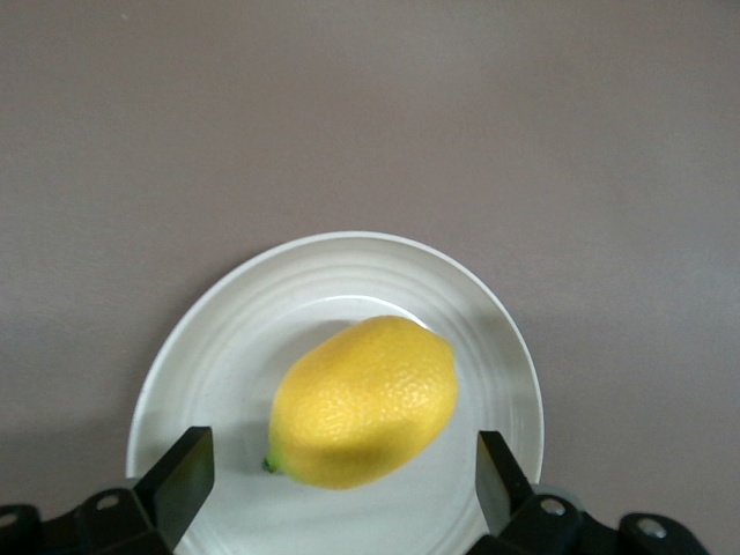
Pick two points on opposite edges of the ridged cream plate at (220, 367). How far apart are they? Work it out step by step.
Actual span ≈ 18.7 cm
Opposite edges: (141, 393), (539, 393)
Span in pixels = 539 − 141 = 398 px
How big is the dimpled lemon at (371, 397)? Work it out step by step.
Actual span ≈ 9.2 cm
Opposite edges: (266, 467), (449, 346)
Span in pixels = √((449 − 266)² + (467 − 346)²) = 219 px
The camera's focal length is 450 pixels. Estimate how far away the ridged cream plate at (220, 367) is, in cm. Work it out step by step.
Distance = focal length × actual span / span in pixels = 450 × 18.7 / 398 = 21.1 cm
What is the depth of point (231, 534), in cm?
19.3
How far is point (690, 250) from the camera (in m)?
0.32
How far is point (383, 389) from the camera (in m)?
0.17
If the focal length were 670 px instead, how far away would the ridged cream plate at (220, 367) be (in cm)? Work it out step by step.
Distance = focal length × actual span / span in pixels = 670 × 18.7 / 398 = 31.5 cm
